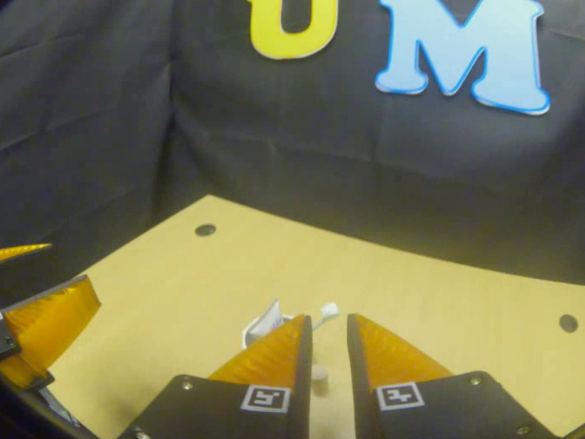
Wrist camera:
Along the camera's viewing axis, the point at (443, 318) is 14.9 inches out.
The distance from the camera to the point at (228, 126) is 28.2 inches.
In camera coordinates, the point at (223, 205) has a depth of 29.2 inches.
From the lens, the point at (129, 324) is about 15.0 inches away.
